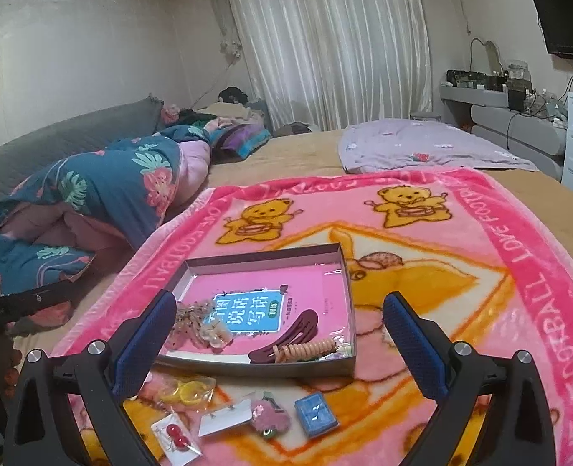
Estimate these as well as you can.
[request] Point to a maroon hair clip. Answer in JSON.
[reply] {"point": [292, 335]}
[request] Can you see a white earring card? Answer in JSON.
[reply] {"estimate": true}
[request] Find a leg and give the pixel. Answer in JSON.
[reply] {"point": null}
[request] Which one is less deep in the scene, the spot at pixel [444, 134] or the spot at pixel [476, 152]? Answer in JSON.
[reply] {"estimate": "spot at pixel [476, 152]"}
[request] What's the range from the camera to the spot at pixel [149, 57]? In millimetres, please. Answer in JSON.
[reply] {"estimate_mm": 1877}
